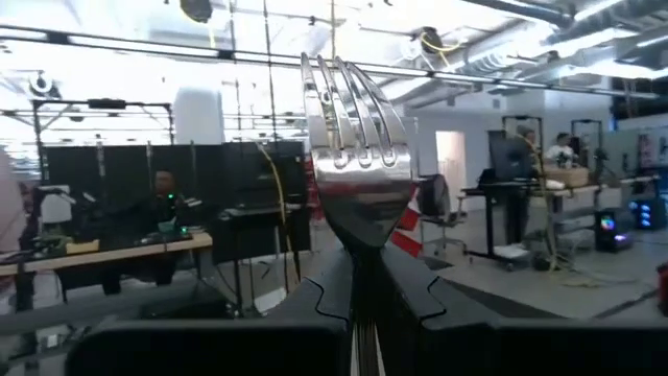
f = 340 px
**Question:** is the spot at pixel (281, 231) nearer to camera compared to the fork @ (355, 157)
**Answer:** no

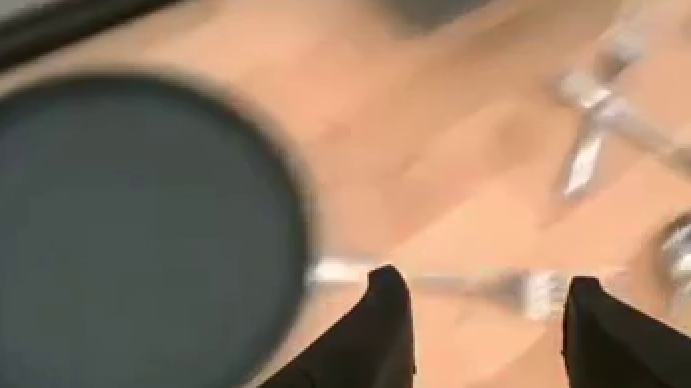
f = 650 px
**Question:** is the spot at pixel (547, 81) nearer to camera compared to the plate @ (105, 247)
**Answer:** no

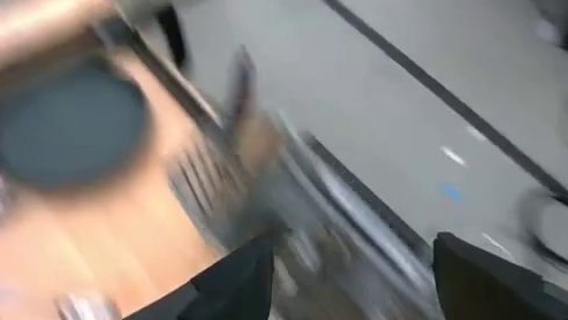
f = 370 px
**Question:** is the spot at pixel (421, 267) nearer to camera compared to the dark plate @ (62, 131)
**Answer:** yes

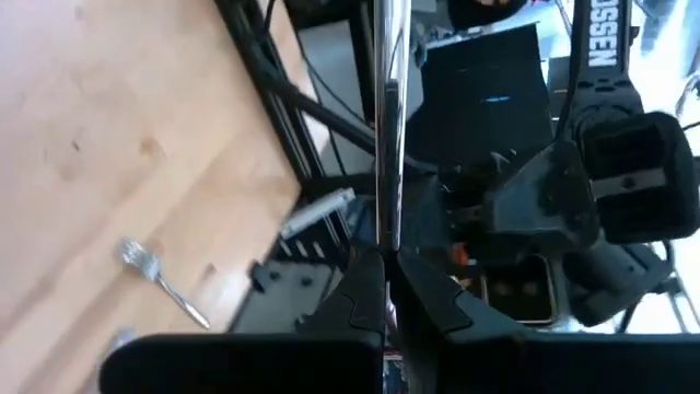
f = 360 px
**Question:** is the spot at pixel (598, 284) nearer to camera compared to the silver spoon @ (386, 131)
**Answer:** no

